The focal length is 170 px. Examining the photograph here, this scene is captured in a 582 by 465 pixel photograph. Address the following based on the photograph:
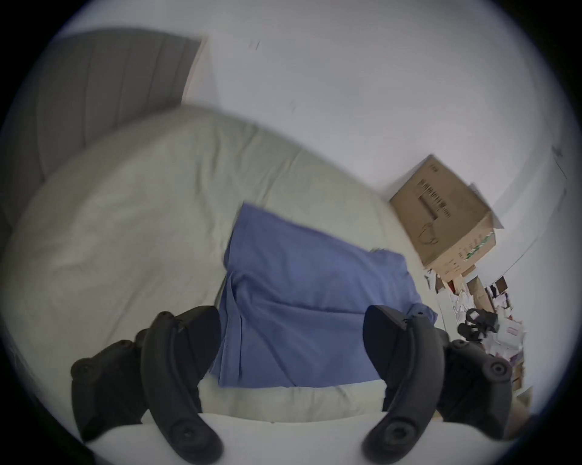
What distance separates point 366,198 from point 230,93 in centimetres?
92.8

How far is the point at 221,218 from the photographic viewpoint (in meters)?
0.309

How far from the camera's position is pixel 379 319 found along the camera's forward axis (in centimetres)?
8.2

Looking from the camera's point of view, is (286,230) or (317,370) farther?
(286,230)

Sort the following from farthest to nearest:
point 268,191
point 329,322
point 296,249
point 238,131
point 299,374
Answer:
point 238,131 > point 268,191 > point 296,249 > point 329,322 > point 299,374

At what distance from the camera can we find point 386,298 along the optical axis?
40.4 centimetres

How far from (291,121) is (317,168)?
34.1cm

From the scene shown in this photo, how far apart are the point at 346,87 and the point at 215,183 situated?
0.838 metres

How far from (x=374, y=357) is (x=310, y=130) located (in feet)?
3.279

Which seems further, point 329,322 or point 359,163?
point 359,163

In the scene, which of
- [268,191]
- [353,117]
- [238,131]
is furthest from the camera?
[353,117]

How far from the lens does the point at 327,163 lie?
2.949 feet

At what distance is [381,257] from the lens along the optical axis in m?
0.521

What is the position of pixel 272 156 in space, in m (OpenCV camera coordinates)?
(-0.070, -0.286, 0.594)

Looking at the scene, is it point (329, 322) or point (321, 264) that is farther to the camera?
point (321, 264)

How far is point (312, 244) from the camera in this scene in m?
0.392

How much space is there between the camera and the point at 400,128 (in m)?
0.776

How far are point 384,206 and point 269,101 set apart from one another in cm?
91.0

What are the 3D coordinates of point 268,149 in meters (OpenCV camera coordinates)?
(-0.090, -0.331, 0.622)

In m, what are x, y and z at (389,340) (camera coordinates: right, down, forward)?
(0.049, 0.054, 0.066)

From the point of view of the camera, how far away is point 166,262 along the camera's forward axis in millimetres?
207

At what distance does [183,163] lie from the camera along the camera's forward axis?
34.7 cm

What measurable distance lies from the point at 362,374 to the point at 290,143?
3.081ft
